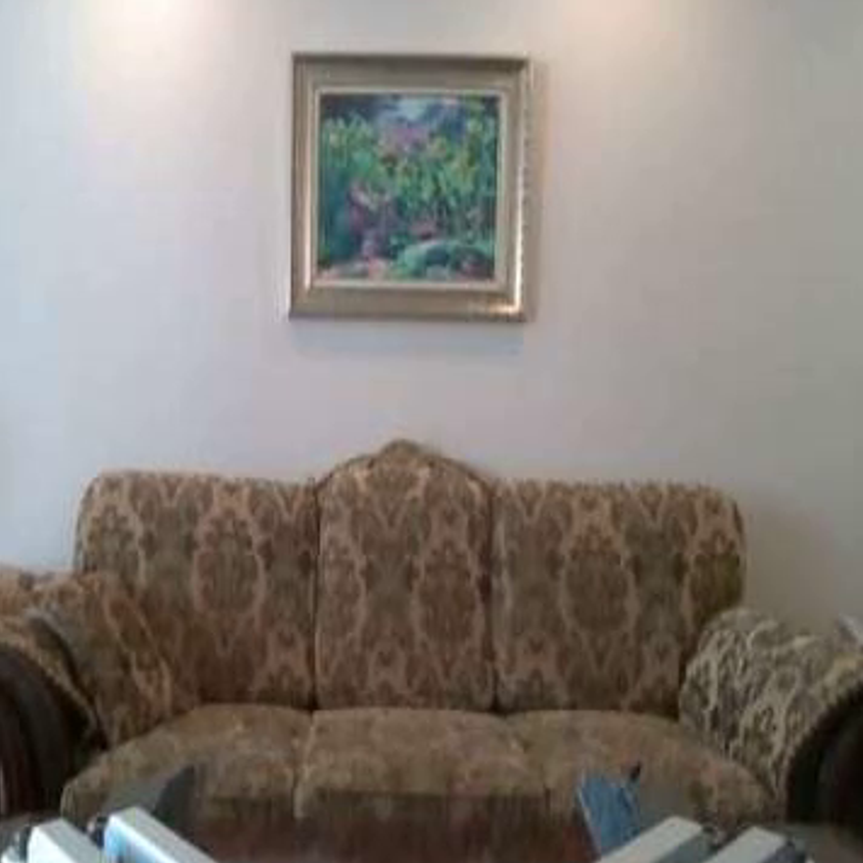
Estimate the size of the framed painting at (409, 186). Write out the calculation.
Real size ≈ 78.7 cm
Endpoints: (295, 185), (527, 188)
Size in pixels = √((527 − 295)² + (188 − 185)²) = 232 px
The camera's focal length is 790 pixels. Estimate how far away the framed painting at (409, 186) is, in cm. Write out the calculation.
Depth = focal length × real size ÷ size in pixels = 790 × 78.7 ÷ 232 = 268.0 cm
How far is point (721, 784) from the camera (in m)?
1.782
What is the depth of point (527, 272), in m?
2.690
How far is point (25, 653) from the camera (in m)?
1.884
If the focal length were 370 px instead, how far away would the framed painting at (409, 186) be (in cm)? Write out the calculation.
Depth = focal length × real size ÷ size in pixels = 370 × 78.7 ÷ 232 = 125.5 cm
